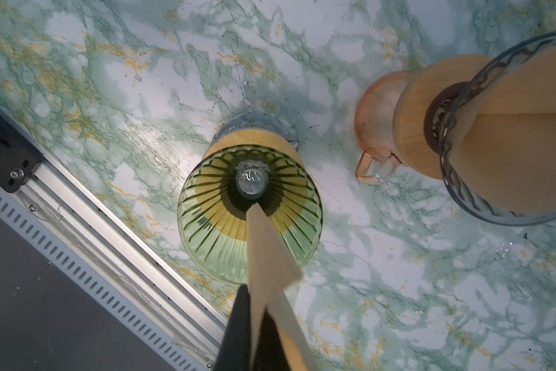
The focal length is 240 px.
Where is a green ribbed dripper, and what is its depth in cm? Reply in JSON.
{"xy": [244, 176], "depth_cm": 23.0}
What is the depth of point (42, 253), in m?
0.360
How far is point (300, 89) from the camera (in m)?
0.299
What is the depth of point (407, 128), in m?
0.206
